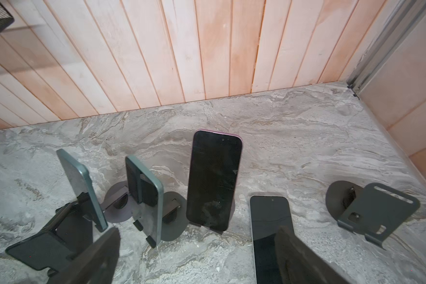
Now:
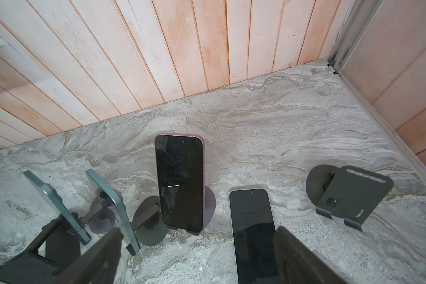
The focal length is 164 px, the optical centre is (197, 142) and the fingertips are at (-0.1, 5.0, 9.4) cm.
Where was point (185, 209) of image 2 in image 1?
[213, 206]
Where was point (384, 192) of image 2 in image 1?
[410, 212]
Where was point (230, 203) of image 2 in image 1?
[251, 208]
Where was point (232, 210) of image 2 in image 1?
[252, 214]
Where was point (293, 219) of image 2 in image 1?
[312, 230]
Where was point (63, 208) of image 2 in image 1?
[92, 190]
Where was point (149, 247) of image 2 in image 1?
[165, 242]
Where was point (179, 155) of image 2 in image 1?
[216, 153]
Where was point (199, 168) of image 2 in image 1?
[235, 167]
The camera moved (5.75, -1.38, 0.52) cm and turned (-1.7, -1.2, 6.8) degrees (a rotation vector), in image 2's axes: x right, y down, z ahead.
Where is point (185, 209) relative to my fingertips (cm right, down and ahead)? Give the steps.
In image 1: (213, 206)
Lens distortion: small
Without the rotation = (213, 206) rotated by (1.7, 1.2, -6.8) degrees = (223, 198)
Parallax in x = 223 − 185 = 38 px
Pixels from centre = 223 − 197 = 26 px
Depth = (focal length × move right − pixels from centre × move ahead) ÷ parallax = (164 × 5.75 − 26 × 0.52) ÷ 38 = (943 − 13.52) ÷ 38 = 929.48 ÷ 38 = 24.5 cm
Right of the camera ≈ -1.7 cm
Down from the camera ≈ 9.3 cm
Offset = (right, down, depth) − fingertips = (-1.7, 9.3, 24.5) − (-0.1, 5.0, 9.4) = (-1.6, 4.3, 15.1) cm
Would closing now pinch that exact spot? no
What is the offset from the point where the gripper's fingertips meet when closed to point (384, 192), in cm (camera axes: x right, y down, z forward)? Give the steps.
In image 1: (410, 212)
Lens distortion: small
Without the rotation = (410, 212) rotated by (1.7, 1.2, -6.8) degrees = (424, 182)
Parallax in x = 424 − 384 = 40 px
Pixels from centre = 424 − 197 = 227 px
Depth = (focal length × move right − pixels from centre × move ahead) ÷ parallax = (164 × 5.75 − 227 × 0.52) ÷ 40 = (943 − 118.04) ÷ 40 = 824.96 ÷ 40 = 20.6 cm
Right of the camera ≈ 23.8 cm
Down from the camera ≈ 5.8 cm
Offset = (right, down, depth) − fingertips = (23.8, 5.8, 20.6) − (-0.1, 5.0, 9.4) = (23.9, 0.8, 11.2) cm
Would closing now pinch that exact spot? no
